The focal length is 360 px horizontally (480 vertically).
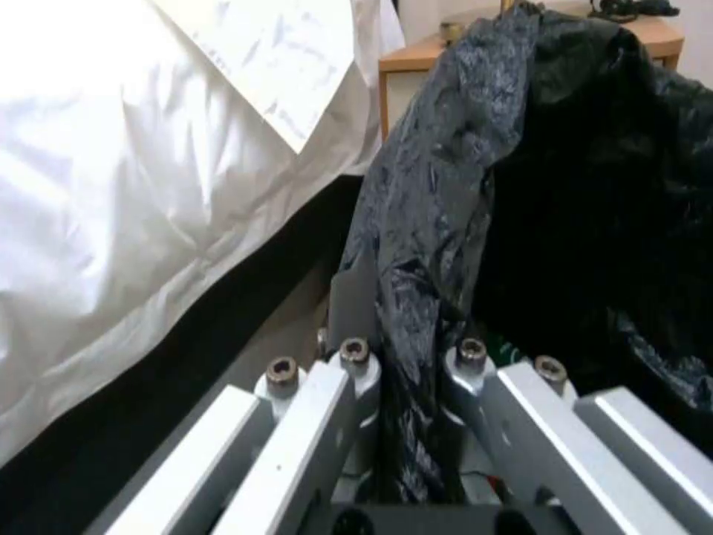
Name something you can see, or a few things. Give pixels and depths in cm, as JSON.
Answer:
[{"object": "crinkly black bag", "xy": [416, 244], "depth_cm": 11.5}]

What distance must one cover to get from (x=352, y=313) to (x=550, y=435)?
61 millimetres

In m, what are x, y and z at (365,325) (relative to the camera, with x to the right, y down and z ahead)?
(0.003, 0.014, 0.113)

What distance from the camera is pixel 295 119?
363mm

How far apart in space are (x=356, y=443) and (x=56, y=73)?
30.0 cm

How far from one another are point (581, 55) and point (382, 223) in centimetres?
9.6

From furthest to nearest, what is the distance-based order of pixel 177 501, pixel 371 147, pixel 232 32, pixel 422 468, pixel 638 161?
pixel 371 147, pixel 232 32, pixel 638 161, pixel 422 468, pixel 177 501

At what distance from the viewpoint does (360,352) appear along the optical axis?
10.2cm

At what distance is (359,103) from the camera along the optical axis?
1.538 feet

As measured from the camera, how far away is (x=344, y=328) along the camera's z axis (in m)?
0.113

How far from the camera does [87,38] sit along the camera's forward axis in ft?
0.898

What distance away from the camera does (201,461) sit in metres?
0.072

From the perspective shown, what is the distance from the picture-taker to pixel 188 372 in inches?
17.53

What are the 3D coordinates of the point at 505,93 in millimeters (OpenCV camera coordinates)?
(53, -46, 127)

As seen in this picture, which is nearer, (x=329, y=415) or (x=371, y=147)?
(x=329, y=415)

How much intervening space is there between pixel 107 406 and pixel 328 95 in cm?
31.8

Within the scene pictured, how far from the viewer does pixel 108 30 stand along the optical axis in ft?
0.939

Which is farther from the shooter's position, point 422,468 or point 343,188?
point 343,188
